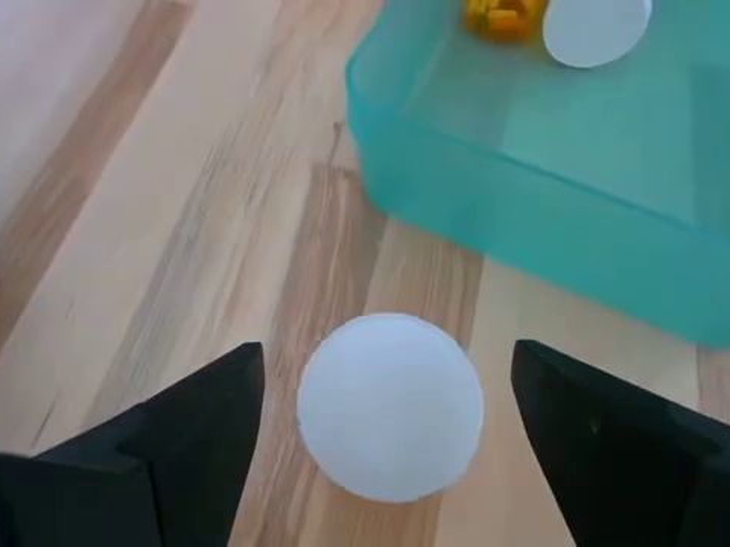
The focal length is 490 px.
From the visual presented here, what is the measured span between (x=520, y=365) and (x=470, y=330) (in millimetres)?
98

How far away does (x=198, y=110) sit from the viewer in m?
0.242

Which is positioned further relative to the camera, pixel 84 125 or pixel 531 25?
pixel 531 25

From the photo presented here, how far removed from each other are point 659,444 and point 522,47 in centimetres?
25.9

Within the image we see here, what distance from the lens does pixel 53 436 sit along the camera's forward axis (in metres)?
0.173

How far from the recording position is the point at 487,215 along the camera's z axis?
18.5 cm

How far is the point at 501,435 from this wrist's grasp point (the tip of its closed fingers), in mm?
95

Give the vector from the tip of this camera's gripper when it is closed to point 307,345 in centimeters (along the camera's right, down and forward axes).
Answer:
(-2.9, 0.8, 8.5)

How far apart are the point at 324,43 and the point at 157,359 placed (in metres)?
0.187

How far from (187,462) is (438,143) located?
0.127m

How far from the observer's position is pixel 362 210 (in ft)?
0.730

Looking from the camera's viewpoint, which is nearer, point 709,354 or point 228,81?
point 709,354

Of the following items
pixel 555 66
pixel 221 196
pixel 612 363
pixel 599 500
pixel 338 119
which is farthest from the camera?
pixel 555 66

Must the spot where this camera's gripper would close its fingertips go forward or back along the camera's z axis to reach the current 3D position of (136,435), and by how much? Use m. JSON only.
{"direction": "back", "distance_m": 0.045}

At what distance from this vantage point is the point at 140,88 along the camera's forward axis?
247mm

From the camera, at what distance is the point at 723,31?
286 mm

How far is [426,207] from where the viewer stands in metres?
0.201

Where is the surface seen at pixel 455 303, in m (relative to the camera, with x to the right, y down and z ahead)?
(0.037, 0.012, 0.205)

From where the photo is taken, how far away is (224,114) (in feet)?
0.795

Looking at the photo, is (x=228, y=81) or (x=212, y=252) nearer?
(x=212, y=252)

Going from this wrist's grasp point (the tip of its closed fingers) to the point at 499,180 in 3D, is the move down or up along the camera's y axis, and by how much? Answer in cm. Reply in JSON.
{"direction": "up", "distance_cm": 5.1}

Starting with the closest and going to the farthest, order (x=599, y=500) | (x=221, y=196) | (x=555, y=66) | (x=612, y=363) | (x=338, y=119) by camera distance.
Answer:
(x=599, y=500)
(x=612, y=363)
(x=221, y=196)
(x=338, y=119)
(x=555, y=66)

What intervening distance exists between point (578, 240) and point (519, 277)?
4.0 centimetres

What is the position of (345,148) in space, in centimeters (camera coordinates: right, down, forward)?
(-0.9, -6.0, 23.7)

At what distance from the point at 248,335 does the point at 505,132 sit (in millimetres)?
158

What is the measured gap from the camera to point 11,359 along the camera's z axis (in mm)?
184

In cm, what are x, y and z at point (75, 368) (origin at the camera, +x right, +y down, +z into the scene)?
(-11.2, 3.7, 18.5)
